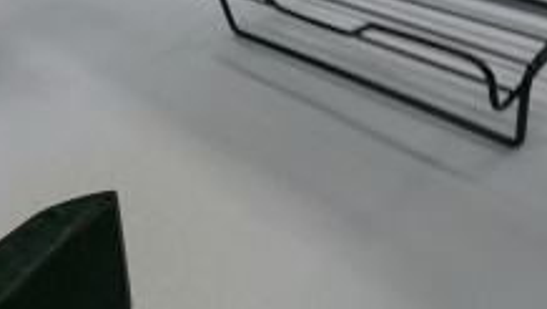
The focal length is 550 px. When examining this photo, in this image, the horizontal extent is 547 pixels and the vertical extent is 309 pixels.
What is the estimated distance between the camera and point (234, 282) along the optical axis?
0.22m

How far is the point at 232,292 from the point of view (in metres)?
0.22

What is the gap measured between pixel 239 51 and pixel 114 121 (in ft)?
0.28

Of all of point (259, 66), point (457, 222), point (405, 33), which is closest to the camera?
point (457, 222)

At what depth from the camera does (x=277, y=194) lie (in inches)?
9.76

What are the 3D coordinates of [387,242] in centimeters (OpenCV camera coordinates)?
(4.6, 3.5, 21.4)

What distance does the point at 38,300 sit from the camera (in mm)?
71

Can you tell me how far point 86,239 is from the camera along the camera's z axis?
3.22 inches

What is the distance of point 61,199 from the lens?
11.14 inches

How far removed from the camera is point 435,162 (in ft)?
0.78

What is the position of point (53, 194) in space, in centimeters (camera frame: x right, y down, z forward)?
(-10.9, 2.0, 28.7)

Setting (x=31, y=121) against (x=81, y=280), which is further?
(x=31, y=121)

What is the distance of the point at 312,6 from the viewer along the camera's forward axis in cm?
35.5

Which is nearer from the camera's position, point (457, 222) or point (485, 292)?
point (485, 292)

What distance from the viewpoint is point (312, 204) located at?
238 millimetres

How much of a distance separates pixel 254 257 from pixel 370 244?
0.05 m

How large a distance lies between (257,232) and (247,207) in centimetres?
1.6

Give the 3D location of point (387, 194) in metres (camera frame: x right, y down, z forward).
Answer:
(0.050, 0.017, 0.231)

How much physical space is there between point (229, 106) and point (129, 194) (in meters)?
0.07

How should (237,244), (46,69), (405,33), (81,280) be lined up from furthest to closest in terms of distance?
(46,69), (405,33), (237,244), (81,280)

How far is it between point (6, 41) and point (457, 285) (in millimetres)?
370

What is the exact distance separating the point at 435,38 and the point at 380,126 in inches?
2.96
